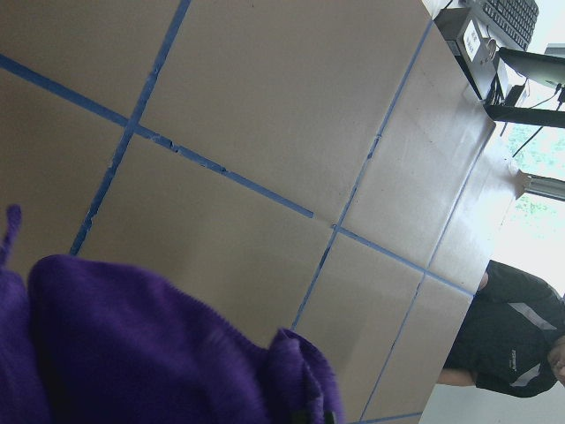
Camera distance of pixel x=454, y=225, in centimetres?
Looks like 104.1 centimetres.
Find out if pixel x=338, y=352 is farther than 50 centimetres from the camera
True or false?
true
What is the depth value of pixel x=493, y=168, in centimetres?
That's 110.1 centimetres.
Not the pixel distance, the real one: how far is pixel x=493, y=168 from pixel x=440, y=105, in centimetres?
Looks like 38.4 centimetres.
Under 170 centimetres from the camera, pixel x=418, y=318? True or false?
true
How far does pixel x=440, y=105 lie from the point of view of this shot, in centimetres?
That's 82.2 centimetres.
